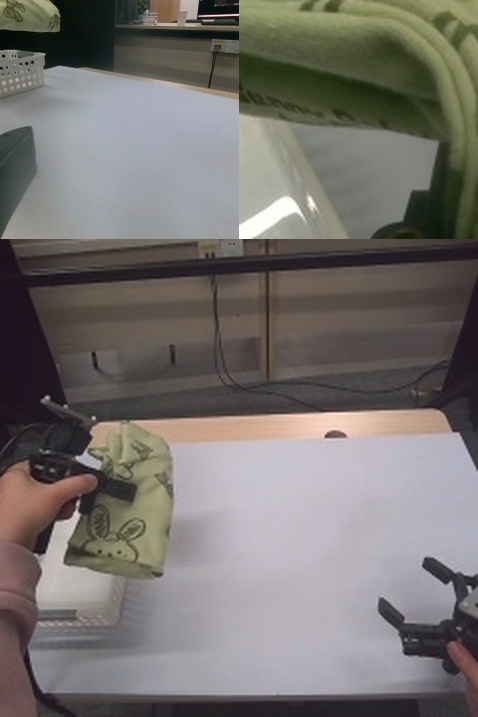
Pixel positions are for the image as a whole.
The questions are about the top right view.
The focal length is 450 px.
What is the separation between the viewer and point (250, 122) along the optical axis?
0.288m

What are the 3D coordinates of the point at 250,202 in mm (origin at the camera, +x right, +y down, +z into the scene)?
(-59, 48, 275)

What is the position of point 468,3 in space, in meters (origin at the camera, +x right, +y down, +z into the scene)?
(0.021, -0.022, 0.083)

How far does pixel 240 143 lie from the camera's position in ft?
0.935

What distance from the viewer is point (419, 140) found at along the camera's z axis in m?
0.293

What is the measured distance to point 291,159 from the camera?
25.6 cm

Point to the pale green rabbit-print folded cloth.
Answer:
(450, 48)

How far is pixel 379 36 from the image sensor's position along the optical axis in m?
0.069

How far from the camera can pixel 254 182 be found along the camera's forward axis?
0.915 feet

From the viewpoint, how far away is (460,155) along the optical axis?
2.65 inches

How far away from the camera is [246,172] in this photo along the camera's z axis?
11.03 inches
